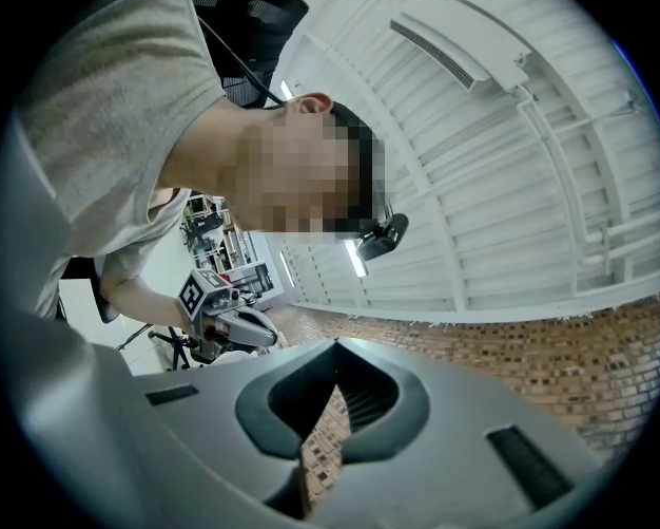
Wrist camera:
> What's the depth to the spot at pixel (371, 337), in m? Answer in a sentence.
The camera sees the spot at pixel (371, 337) at a depth of 1.764 m.
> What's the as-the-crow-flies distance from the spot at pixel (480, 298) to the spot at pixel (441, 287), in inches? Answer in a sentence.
Measured point to point, the spot at pixel (480, 298) and the spot at pixel (441, 287) are 19.2 in apart.
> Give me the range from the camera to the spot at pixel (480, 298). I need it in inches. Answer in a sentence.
The distance between the lens and the spot at pixel (480, 298) is 53.8 in.
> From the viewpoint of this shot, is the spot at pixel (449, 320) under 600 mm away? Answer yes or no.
no
